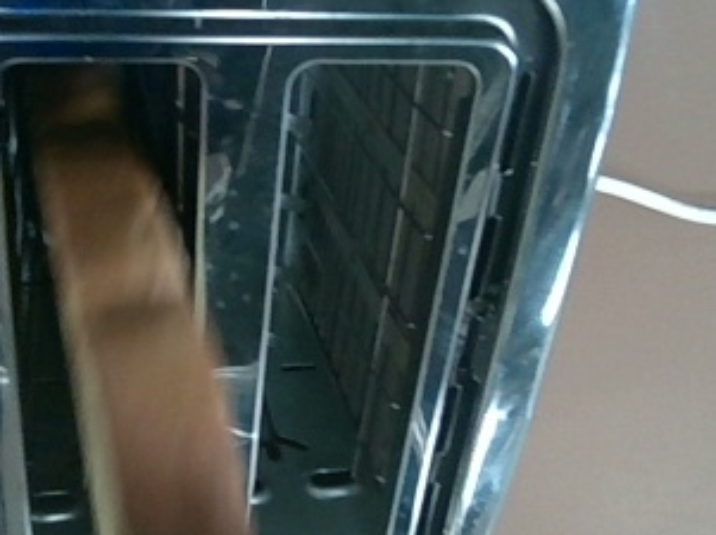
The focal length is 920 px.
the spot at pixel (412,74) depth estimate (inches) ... 8.4
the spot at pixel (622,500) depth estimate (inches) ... 21.8
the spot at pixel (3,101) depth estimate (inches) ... 6.2
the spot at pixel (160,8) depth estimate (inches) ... 6.0
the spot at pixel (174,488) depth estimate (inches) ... 5.5
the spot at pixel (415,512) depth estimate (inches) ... 9.7
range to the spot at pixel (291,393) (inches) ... 11.3
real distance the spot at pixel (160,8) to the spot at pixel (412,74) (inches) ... 2.9
